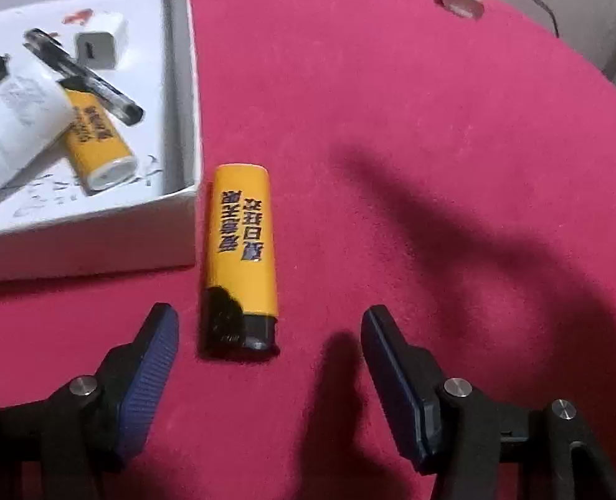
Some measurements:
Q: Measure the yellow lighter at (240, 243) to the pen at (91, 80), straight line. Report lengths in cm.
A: 13.5
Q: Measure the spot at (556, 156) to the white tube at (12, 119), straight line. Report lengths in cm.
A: 33.5
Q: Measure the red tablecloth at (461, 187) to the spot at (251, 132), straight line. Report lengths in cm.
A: 11.5
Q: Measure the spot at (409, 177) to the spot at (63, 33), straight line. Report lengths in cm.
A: 26.2
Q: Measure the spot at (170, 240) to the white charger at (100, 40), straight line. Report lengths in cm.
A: 14.7
